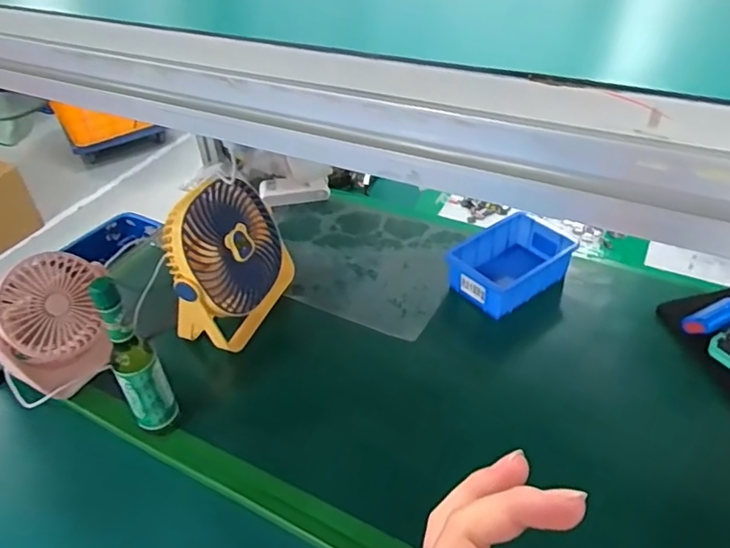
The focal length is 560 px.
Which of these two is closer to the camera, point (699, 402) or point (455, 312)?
point (699, 402)

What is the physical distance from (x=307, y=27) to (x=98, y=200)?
1687 mm

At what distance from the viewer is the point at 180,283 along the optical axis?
58.9cm

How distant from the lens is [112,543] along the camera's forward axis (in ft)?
2.285

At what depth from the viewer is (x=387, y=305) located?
0.700m

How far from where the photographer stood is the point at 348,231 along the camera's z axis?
32.94 inches

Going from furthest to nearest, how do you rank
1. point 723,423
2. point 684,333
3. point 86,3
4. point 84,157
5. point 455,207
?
point 84,157 → point 455,207 → point 86,3 → point 684,333 → point 723,423

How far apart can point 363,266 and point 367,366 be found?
0.170 metres

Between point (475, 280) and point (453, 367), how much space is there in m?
0.109

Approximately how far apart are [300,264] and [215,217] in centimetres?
18.3

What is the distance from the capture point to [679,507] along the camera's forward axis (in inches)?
20.05

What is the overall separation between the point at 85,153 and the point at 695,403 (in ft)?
7.990

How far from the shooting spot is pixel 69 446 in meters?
0.626

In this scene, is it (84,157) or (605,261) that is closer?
(605,261)

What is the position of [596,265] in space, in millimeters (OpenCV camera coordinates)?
(300, -12, 736)

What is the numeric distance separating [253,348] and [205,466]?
0.447ft

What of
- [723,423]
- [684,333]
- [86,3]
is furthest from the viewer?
[86,3]

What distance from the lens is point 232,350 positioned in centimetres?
64.4

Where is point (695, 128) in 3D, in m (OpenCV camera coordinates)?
(0.119, -0.052, 0.204)

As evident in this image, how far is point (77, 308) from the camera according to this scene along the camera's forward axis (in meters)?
0.593

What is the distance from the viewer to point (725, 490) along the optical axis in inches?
20.01

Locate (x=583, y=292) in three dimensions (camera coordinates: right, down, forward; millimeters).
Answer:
(271, 23, 707)

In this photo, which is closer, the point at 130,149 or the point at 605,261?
the point at 605,261
